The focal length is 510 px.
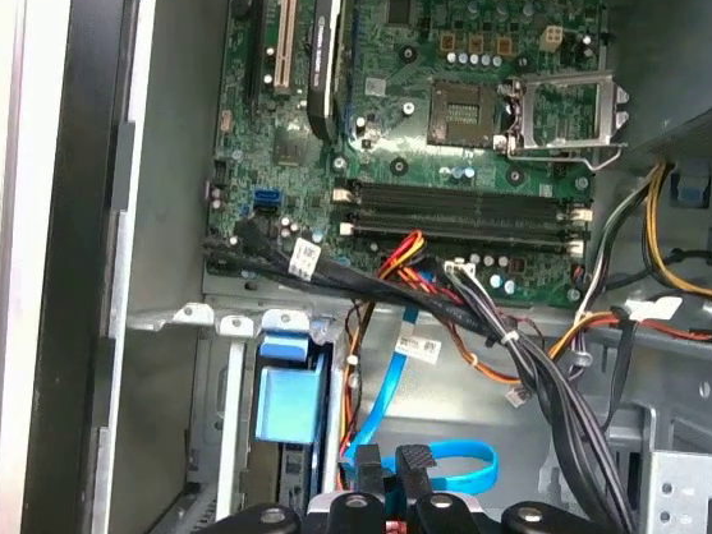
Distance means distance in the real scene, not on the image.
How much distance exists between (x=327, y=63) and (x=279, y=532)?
22.4 cm

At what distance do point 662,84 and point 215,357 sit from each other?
1.014 ft

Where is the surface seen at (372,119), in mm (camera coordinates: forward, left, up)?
(329, -11, 95)

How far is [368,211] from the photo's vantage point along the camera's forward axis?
319mm

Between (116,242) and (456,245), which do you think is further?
(456,245)

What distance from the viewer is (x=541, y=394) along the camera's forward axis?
0.829 feet

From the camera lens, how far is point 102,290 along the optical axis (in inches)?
6.75

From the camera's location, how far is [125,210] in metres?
0.176

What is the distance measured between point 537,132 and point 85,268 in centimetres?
27.5

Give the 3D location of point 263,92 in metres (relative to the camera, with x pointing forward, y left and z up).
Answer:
(0.329, 0.059, 0.113)

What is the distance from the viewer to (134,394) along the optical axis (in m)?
0.248

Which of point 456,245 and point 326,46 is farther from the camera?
point 456,245

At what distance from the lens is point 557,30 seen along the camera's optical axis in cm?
31.9

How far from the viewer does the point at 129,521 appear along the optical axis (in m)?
0.237

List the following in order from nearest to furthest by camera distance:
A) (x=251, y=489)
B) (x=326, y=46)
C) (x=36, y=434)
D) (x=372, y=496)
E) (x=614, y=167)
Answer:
(x=372, y=496), (x=36, y=434), (x=251, y=489), (x=326, y=46), (x=614, y=167)

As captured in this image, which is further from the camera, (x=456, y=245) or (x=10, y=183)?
(x=10, y=183)

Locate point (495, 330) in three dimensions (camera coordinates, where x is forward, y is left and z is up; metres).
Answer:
(0.261, -0.072, -0.033)

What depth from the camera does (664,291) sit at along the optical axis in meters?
0.317

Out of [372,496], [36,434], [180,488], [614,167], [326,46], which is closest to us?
[372,496]

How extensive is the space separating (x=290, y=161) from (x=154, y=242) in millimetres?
113

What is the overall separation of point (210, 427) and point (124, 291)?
189 millimetres

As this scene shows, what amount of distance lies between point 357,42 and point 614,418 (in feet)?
0.979

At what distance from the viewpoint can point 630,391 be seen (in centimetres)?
25.7
